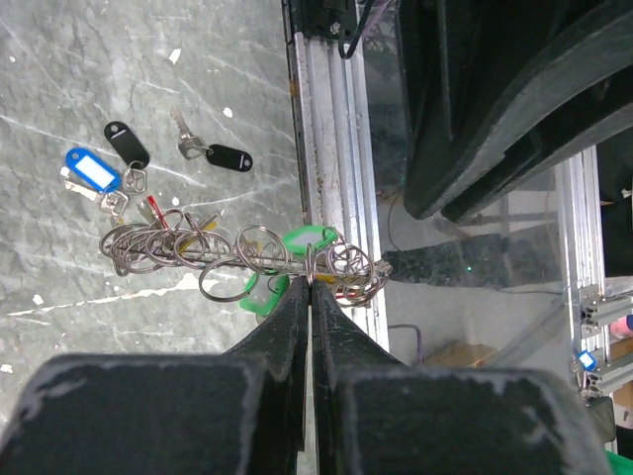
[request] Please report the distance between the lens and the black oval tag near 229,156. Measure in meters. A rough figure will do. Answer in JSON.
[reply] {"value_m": 0.40}
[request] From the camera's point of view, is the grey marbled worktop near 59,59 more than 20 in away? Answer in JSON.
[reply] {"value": false}
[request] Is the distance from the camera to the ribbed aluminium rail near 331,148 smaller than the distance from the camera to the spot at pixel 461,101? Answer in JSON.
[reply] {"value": false}
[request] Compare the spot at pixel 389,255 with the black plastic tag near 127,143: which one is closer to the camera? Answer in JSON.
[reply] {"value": "black plastic tag near 127,143"}
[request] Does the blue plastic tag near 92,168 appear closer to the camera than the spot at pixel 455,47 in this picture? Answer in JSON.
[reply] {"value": false}
